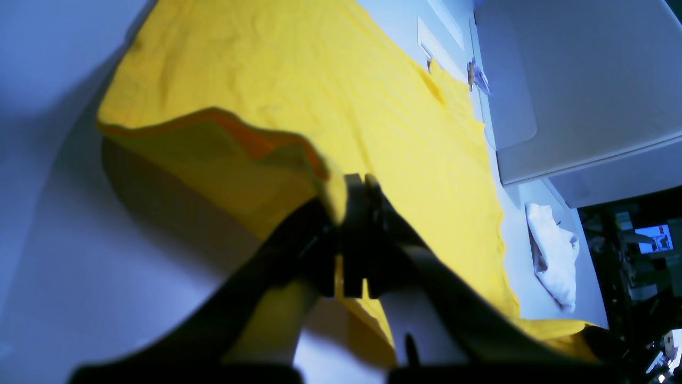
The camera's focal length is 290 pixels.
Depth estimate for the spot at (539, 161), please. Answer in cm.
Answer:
67.3 cm
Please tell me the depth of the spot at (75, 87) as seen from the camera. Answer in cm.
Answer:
17.0 cm
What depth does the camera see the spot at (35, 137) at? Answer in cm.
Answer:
15.2 cm
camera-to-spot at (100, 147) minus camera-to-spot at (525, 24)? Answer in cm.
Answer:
-61.4 cm
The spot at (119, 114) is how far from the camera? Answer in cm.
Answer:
17.9 cm
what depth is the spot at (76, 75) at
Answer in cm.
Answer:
17.2 cm
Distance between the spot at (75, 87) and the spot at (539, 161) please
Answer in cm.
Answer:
79.2 cm
